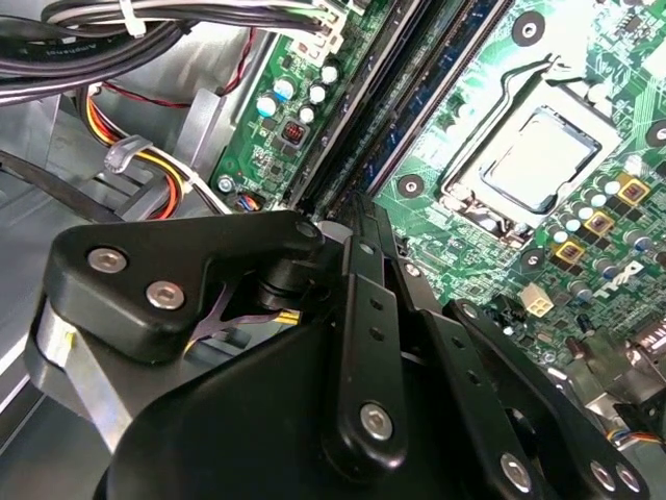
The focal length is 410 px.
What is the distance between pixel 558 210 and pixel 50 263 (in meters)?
0.193

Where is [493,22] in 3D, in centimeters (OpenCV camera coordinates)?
(6.0, -8.3, 15.0)

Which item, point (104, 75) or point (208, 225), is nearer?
point (208, 225)

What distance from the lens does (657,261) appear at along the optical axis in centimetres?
20.4

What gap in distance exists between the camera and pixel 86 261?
0.072m

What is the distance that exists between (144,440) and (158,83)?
0.173m

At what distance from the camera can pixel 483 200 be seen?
0.186 m

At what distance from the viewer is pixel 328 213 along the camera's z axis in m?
0.195

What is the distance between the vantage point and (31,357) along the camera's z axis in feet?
0.269

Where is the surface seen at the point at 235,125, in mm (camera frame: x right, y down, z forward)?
(-43, -55, 186)

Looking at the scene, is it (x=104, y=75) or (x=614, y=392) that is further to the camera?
(x=614, y=392)

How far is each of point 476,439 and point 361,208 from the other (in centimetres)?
10.2

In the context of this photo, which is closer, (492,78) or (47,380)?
(47,380)

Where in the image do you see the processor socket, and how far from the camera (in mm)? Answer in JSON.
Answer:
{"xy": [536, 156], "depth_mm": 174}

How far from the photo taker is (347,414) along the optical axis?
63mm

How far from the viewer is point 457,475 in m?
0.070

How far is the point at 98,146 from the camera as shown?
0.173 meters

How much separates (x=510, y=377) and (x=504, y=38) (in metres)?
0.126
